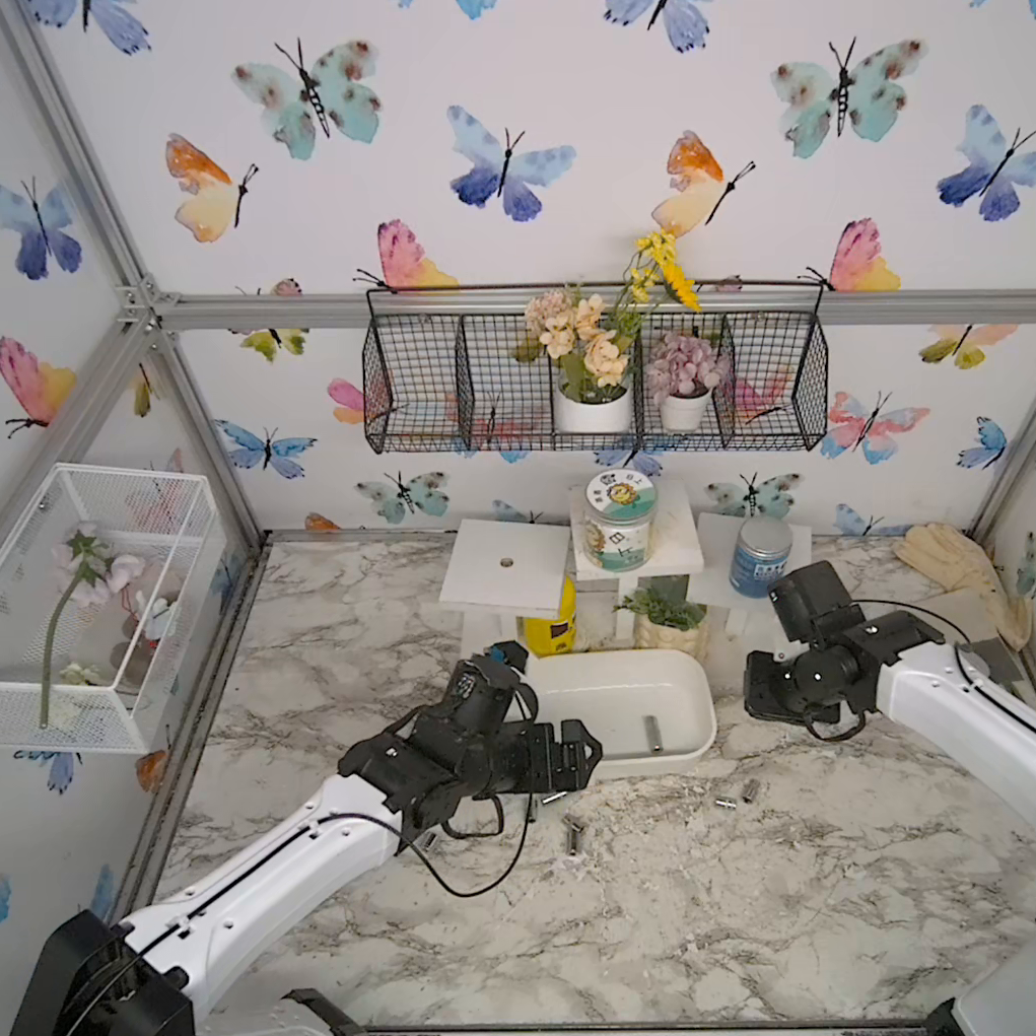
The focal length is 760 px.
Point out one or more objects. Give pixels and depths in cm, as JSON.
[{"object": "beige flowers white pot", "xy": [594, 384], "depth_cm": 84.4}, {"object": "beige work glove", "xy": [947, 552], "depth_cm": 120.5}, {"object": "small succulent pot", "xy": [661, 624], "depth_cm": 99.5}, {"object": "yellow bottle", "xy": [557, 636], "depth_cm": 102.4}, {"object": "green lidded jar", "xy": [619, 503], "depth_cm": 82.9}, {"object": "purple flowers white pot", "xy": [682, 371], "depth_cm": 91.2}]
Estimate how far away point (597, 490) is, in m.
0.840
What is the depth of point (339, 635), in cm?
111.6
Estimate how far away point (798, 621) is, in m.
0.712
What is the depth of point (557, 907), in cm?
86.7
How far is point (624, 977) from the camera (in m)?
0.822
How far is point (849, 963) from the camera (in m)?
0.833
